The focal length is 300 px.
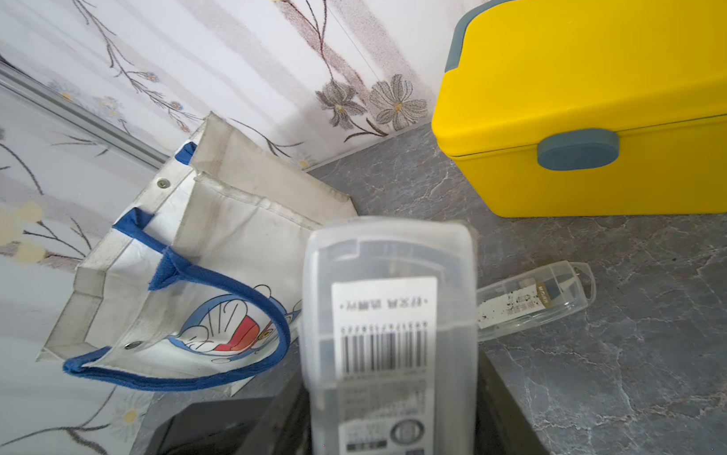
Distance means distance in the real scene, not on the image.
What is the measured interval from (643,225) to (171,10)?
0.65 metres

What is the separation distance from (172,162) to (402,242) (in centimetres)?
46.8

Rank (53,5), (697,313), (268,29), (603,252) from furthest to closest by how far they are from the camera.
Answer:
(53,5), (268,29), (603,252), (697,313)

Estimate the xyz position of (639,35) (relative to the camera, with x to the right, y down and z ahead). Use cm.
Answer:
(16.6, -10.8, 15.9)

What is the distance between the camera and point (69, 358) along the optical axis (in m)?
0.36

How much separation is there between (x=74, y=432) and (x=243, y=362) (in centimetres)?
47.6

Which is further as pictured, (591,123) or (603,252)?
(603,252)

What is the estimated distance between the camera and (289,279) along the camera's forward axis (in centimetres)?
38.1

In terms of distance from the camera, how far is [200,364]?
0.39m

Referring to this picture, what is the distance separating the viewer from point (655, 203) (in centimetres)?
22.5

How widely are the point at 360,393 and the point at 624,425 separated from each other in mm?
255

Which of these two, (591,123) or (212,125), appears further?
(212,125)

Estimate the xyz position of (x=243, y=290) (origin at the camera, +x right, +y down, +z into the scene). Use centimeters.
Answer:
(-11.9, 5.7, 31.8)

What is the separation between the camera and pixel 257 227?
333mm

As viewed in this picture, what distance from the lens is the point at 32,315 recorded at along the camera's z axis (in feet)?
2.09

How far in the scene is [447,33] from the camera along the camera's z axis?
0.38 m

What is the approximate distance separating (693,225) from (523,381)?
184 mm

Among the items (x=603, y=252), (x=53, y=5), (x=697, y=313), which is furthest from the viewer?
(x=53, y=5)

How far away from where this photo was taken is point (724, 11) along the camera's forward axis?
0.13 meters

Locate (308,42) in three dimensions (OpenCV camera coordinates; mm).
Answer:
(-82, -263, 445)

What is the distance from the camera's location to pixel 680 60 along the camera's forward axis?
14.0cm

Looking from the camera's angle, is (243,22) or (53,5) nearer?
(243,22)

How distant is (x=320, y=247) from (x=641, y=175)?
9.90 inches
